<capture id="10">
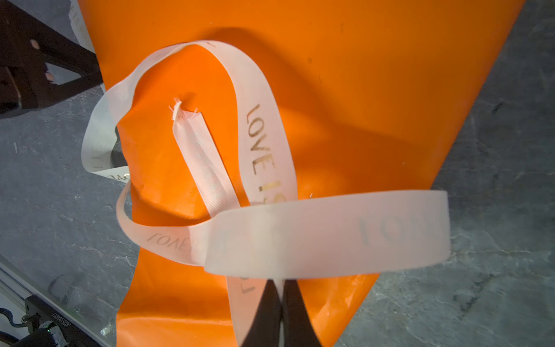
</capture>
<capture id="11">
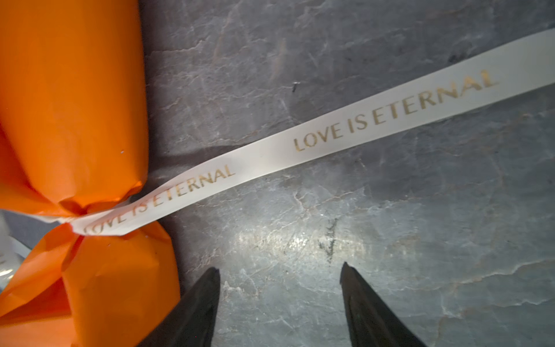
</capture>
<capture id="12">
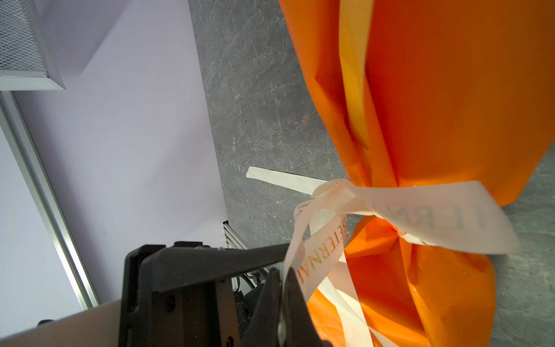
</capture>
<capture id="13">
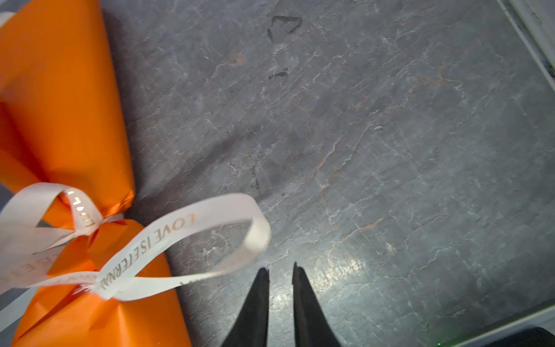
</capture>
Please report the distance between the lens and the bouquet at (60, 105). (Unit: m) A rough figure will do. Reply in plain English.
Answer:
0.22 m.
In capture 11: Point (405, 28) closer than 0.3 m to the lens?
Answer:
yep
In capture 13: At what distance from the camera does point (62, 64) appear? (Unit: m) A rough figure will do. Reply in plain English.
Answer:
It's roughly 0.22 m from the lens.
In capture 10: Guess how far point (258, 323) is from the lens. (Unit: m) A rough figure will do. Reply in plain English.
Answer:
0.06 m.
